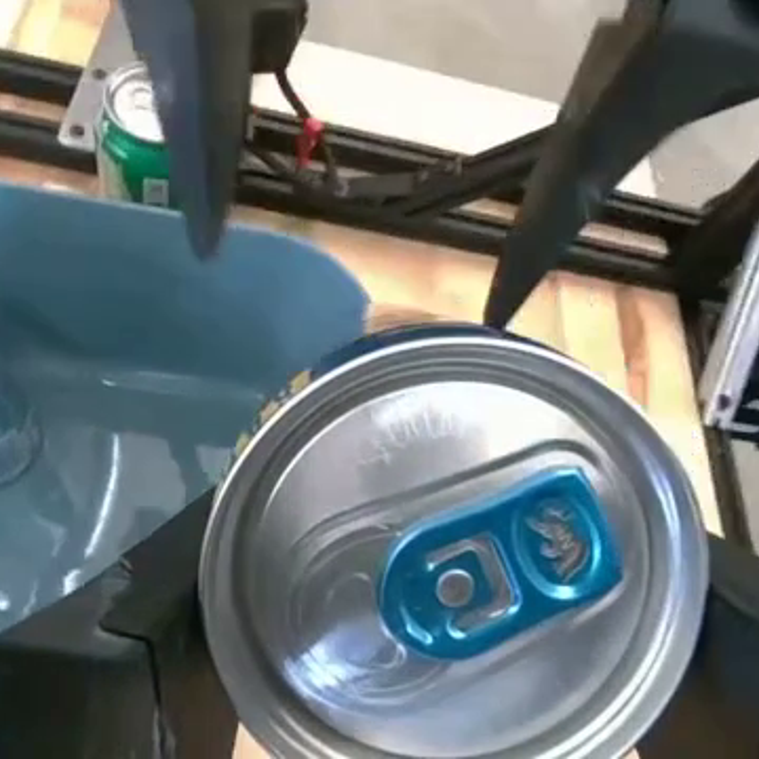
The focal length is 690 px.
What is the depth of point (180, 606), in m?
0.065
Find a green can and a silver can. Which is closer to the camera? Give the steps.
Green can: pixel (131, 146), depth ≈ 31.3 cm
Silver can: pixel (454, 578), depth ≈ 7.2 cm
Depths: 7.2 < 31.3
Closer to the camera: silver can
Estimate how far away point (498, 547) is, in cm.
7.1
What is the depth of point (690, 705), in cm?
7.3
